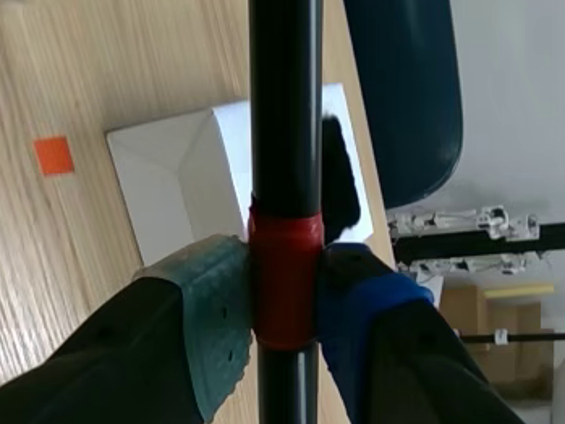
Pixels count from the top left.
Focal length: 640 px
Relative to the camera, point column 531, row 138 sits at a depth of 166.4 cm.
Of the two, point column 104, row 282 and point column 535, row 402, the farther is point column 535, row 402.
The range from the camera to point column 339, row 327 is 10.7 cm.
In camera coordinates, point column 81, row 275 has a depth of 34.4 cm.
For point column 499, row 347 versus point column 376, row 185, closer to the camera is point column 376, row 185.
